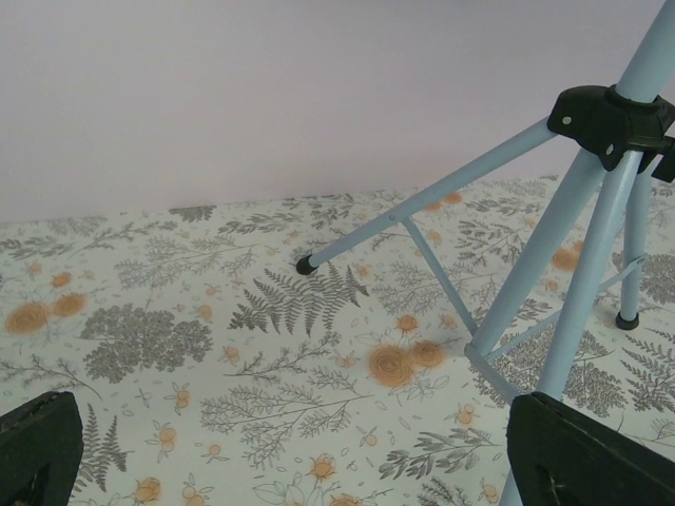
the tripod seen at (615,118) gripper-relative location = Right 0.166m, then up 0.035m, then forward 0.172m
